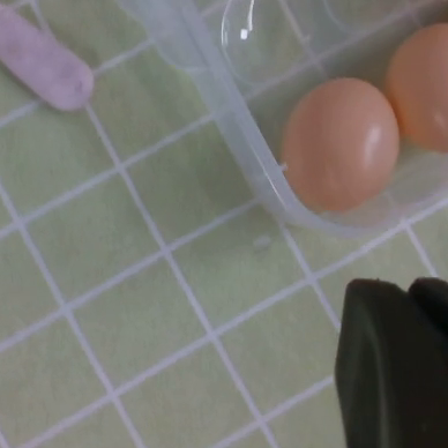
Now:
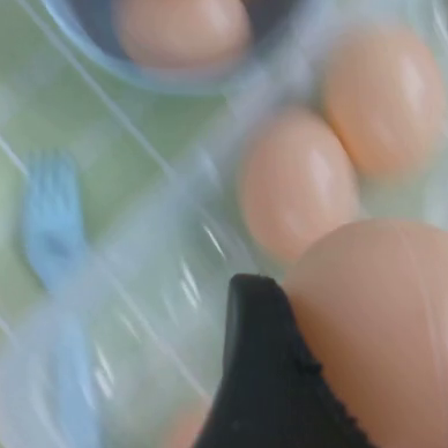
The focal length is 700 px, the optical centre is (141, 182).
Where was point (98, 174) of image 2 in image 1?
out of view
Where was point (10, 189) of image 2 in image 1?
out of view
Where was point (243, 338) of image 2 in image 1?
on the gripper
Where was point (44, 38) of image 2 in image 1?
out of view
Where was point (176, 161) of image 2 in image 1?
out of view
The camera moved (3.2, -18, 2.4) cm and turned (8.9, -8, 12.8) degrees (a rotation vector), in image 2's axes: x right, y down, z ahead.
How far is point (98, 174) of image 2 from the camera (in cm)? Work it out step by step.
Same point in image 1: out of view, so can't triangulate
Estimated depth ≈ 33.0 cm
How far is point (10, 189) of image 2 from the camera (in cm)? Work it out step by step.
Same point in image 1: out of view, so can't triangulate
Estimated depth ≈ 33.7 cm
